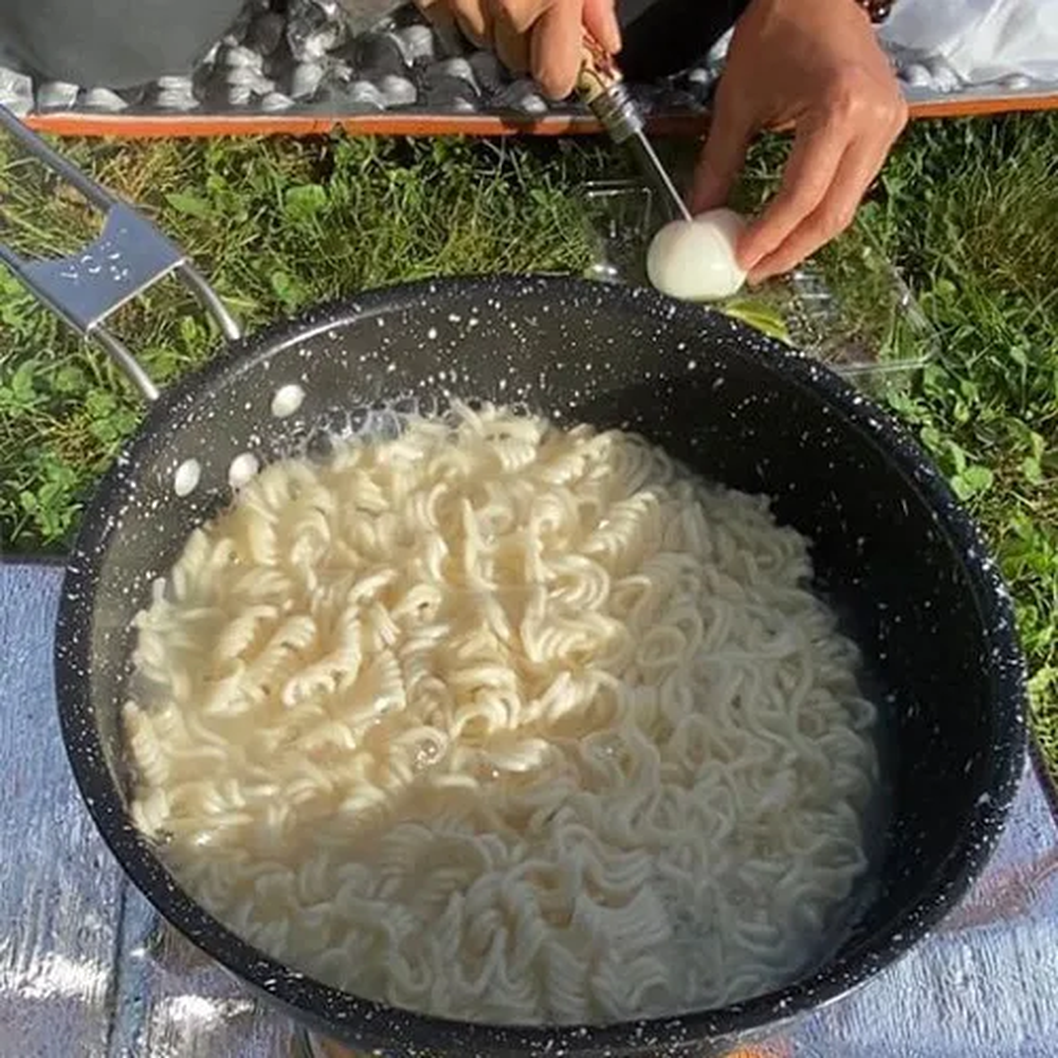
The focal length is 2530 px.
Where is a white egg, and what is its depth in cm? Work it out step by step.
Location: (697, 257)
Edges: (652, 284), (743, 229)
Apparent size = √((743 − 652)² + (284 − 229)²) = 106 px
Physical size ≈ 4.5 cm
Depth = focal length × physical size ÷ apparent size = 2530 × 4.5 ÷ 106 = 107.4 cm
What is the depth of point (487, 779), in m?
0.773
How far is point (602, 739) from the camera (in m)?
0.781
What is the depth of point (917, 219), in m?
1.186
